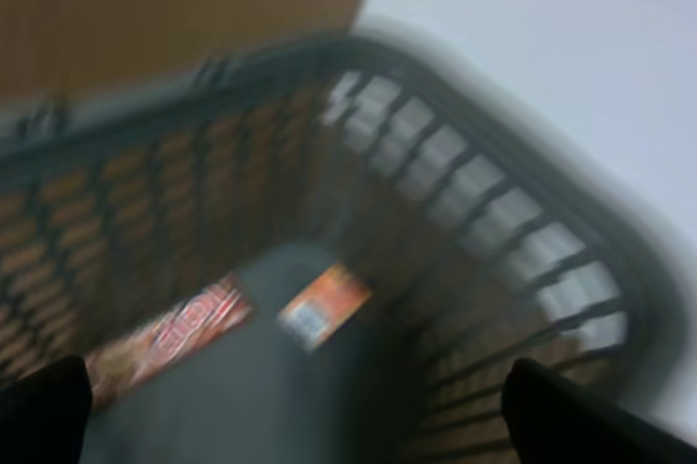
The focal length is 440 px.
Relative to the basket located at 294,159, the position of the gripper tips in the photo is lower.
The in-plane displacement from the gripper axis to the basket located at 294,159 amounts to 0.002 m to the left and 0.046 m down.
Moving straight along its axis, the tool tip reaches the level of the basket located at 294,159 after 0.313 m.
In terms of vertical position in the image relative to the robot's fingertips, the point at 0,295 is further up.
